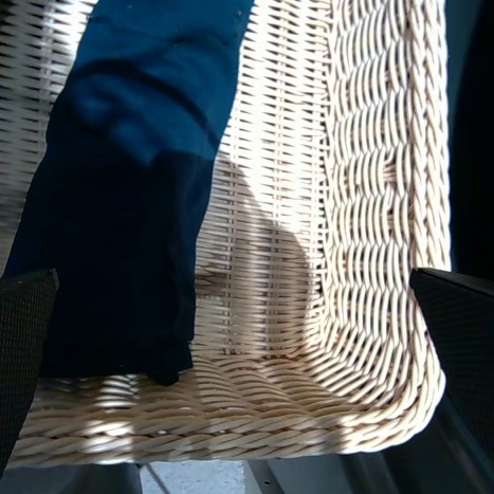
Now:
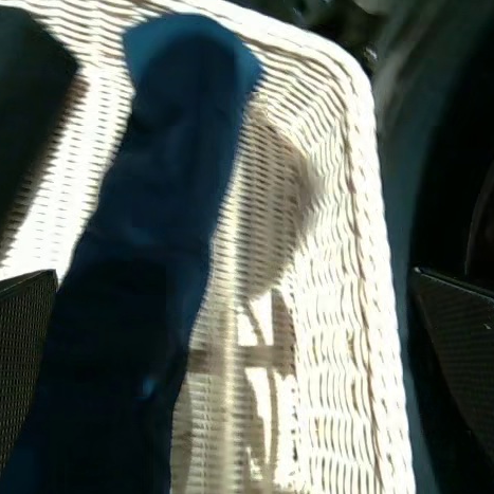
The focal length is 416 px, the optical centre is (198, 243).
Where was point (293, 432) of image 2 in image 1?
[328, 268]
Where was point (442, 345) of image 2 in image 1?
on the gripper
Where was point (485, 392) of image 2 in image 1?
on the gripper
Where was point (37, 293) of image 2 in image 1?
on the gripper
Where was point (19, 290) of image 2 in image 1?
on the gripper
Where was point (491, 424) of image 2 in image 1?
on the gripper
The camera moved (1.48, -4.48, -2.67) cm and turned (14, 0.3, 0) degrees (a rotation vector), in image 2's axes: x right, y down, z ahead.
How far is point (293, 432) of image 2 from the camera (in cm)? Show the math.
Match in image 1: (328, 268)
Lens distortion: small
Corrected for the turn = (328, 268) rotated by (-14, -0.3, 0) degrees = (332, 374)
Disparity in y = 374 - 432 = -58 px
Pixels from centre = 374 - 243 = 131 px
Depth = (focal length * move down - pixels from centre * move ahead) / disparity = (416 * (-4.48) - 131 * (-2.67)) / (-58) = (-1863.68 - (-349.77)) / (-58) = -1513.91 / (-58) = 26.1 cm
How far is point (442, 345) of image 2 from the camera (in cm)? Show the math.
Match in image 1: it moves with the camera, so can't triangulate
Depth by eye ~ 9.1 cm
